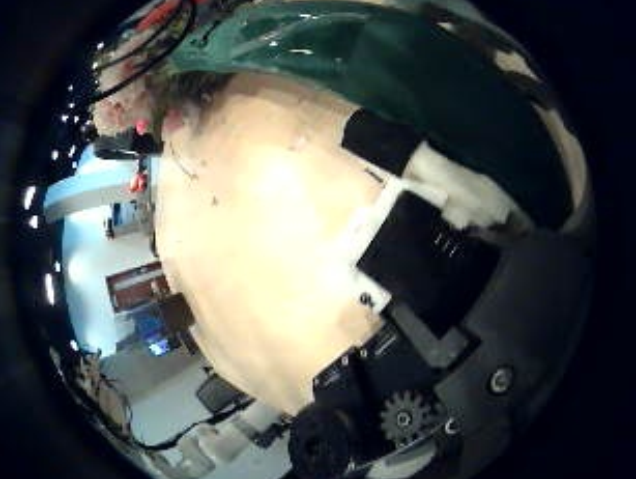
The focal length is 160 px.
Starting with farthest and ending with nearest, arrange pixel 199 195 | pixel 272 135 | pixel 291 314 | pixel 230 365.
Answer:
pixel 230 365 → pixel 199 195 → pixel 291 314 → pixel 272 135

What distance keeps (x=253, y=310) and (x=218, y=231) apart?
0.318 ft

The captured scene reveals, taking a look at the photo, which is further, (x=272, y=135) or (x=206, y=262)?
(x=206, y=262)

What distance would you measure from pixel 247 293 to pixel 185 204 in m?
0.196

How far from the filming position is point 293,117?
87 mm

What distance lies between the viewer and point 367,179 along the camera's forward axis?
0.076 metres

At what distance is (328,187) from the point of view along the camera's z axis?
0.286ft

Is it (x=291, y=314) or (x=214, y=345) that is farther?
(x=214, y=345)

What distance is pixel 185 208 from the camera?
0.209 metres

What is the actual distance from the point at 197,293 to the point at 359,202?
351 millimetres

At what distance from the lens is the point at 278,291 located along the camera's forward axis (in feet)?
0.414

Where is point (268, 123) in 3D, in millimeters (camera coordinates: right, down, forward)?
(-37, -88, 97)

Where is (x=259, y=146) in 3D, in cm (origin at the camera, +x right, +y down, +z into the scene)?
(-4.4, -7.2, 10.5)

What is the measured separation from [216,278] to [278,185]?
0.169m

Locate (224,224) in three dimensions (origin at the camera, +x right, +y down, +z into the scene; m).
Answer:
(-0.098, -0.015, 0.148)

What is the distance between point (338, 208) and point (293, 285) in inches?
2.66

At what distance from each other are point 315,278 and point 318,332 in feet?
0.162

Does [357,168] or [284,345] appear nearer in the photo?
[357,168]

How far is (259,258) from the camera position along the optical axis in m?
0.129

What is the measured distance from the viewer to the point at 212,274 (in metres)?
0.193

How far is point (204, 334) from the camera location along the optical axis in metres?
0.353

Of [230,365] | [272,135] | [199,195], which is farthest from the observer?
[230,365]

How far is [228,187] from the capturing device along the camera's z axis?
0.436 feet
